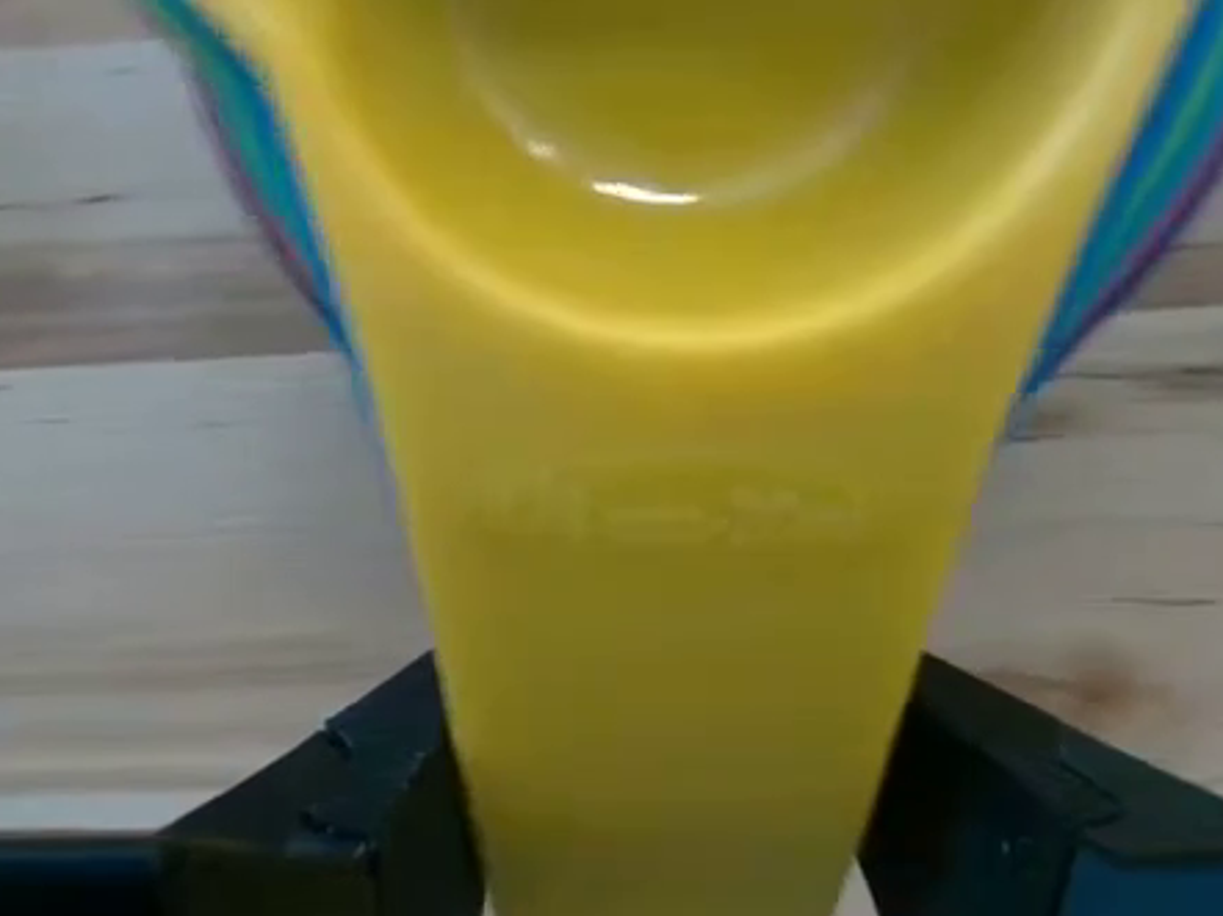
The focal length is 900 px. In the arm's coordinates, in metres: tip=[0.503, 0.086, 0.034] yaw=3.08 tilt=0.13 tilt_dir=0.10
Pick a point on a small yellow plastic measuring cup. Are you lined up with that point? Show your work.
Small yellow plastic measuring cup: pixel (704, 211)
Where the gripper would land: (675, 647)
Offset right in the picture ≈ 0.001 m
Offset up in the picture ≈ 0.053 m
Picture right, in the arm's axes = (cos(yaw), sin(yaw)) = (cos(3.08), sin(3.08)) = (-0.998, 0.062)
Picture up, in the arm's axes = (-sin(yaw), cos(yaw)) = (-0.062, -0.998)
Move = offset right × picture right + offset up × picture up = 0.001 × (-0.998, 0.062) + 0.053 × (-0.062, -0.998) = (-0.004, -0.053) m
Target = tip + move = (0.503, 0.086) + (-0.004, -0.053) = (0.499, 0.033) m
Length of the move = √((-0.004)² + (-0.053)²) = 0.053 m
Lined up (within 0.02 m)? 0.053 ≥ 0.02, so no
